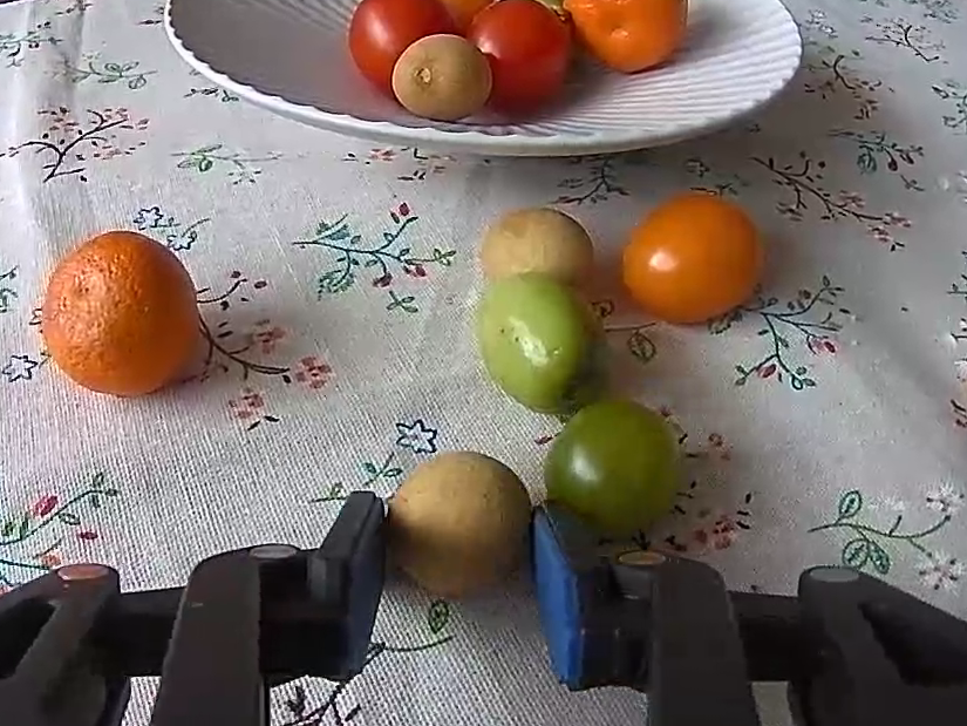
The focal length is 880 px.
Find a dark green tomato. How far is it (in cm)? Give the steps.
Position in the image: (614, 467)
Edge pixels: (560, 430), (673, 502)
Apparent size = √((673 − 560)² + (502 − 430)²) = 134 px
True size ≈ 2.6 cm
Distance from the camera = focal length × true size / apparent size = 880 × 2.6 / 134 = 17.1 cm
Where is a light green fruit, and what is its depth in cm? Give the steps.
Position in the image: (538, 341)
Edge pixels: (539, 272), (539, 412)
Apparent size = 412 − 272 = 140 px
True size ≈ 3.1 cm
Distance from the camera = focal length × true size / apparent size = 880 × 3.1 / 140 = 19.5 cm
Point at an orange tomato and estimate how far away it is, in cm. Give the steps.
Position in the image: (690, 259)
Edge pixels: (646, 215), (739, 308)
Apparent size = √((739 − 646)² + (308 − 215)²) = 132 px
True size ≈ 3.3 cm
Distance from the camera = focal length × true size / apparent size = 880 × 3.3 / 132 = 22.0 cm
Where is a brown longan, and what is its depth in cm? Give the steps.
Position in the image: (460, 520)
Edge pixels: (461, 452), (461, 598)
Apparent size = 598 − 452 = 146 px
True size ≈ 2.7 cm
Distance from the camera = focal length × true size / apparent size = 880 × 2.7 / 146 = 16.3 cm
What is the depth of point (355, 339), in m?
0.209
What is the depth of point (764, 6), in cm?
27.9
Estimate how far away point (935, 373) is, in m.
0.210
